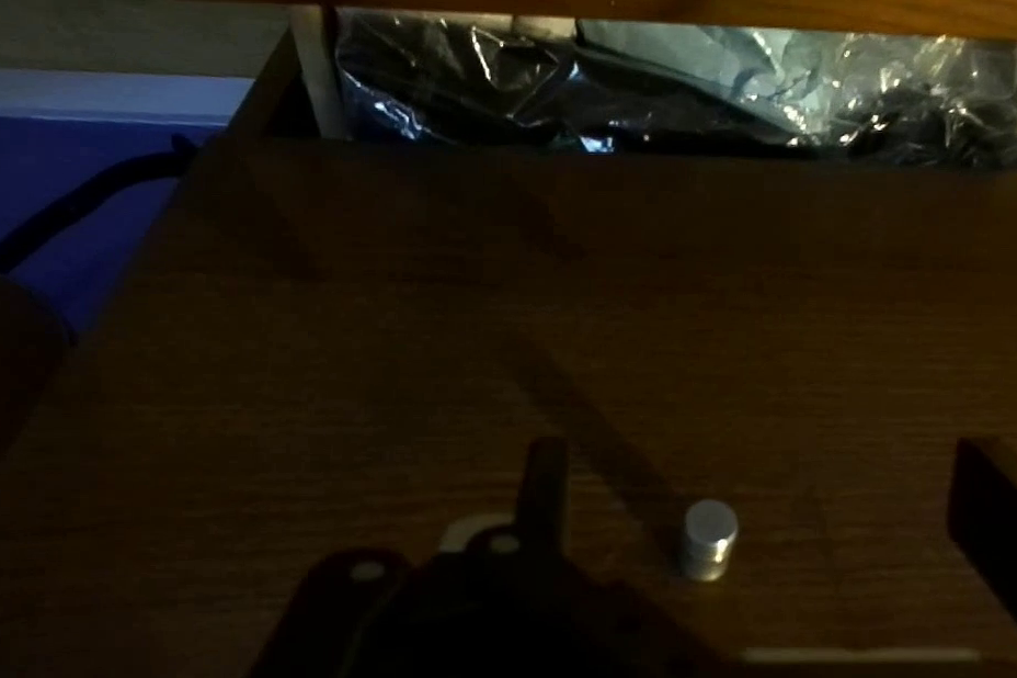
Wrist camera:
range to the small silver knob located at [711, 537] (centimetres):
17.4
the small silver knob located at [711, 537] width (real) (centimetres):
1.2
